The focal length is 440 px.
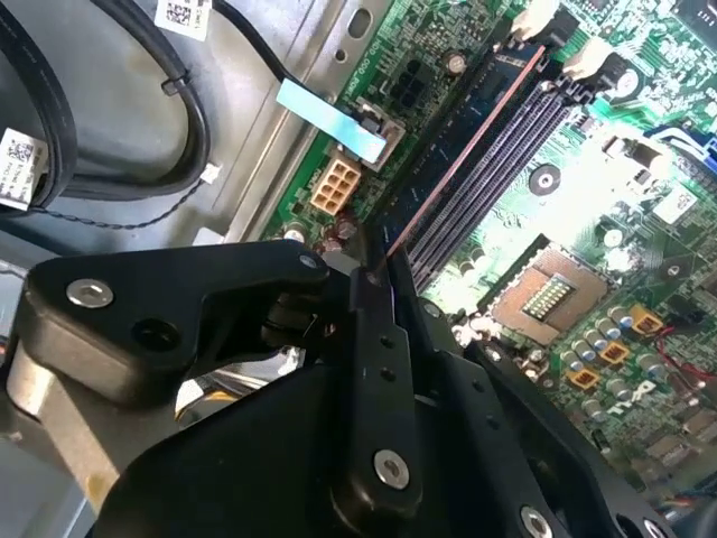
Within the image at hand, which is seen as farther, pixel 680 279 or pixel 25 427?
pixel 680 279

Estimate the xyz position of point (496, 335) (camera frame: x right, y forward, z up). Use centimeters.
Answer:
(6.2, 19.7, -3.0)

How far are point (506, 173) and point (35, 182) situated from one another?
6.34 inches

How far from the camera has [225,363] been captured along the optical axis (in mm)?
99

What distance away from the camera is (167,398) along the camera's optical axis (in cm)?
6.9

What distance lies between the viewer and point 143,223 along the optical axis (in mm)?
173

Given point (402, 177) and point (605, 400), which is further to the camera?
point (605, 400)

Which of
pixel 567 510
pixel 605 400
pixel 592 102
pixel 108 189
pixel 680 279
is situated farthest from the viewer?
pixel 605 400

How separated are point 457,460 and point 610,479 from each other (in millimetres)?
34

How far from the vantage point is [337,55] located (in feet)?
0.49

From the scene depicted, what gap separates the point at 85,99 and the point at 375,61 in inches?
4.18

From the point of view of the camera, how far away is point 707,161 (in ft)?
0.49

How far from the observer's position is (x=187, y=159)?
6.48 inches

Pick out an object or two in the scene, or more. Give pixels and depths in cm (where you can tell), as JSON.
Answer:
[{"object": "white latches", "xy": [534, 15]}, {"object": "ram", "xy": [465, 145], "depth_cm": 12.9}]

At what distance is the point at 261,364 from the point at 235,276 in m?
0.13

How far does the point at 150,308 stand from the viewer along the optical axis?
0.237 feet

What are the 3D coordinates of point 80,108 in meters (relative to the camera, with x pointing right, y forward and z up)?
(-0.101, 0.160, 0.059)

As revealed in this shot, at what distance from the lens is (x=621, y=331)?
19.7 centimetres
